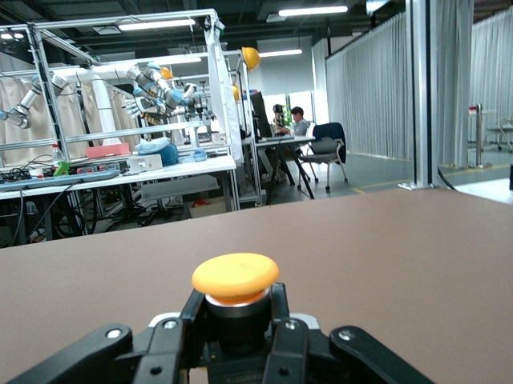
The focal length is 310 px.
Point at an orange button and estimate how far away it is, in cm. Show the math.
Location: (234, 278)
Opposite edges: (192, 278), (276, 278)
Apparent size = 276 - 192 = 84 px
Physical size ≈ 3.4 cm
Distance from the camera = focal length * physical size / apparent size = 310 * 3.4 / 84 = 12.5 cm
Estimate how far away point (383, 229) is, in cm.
45.0
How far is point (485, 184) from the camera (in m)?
0.620
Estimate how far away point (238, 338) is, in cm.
11.9
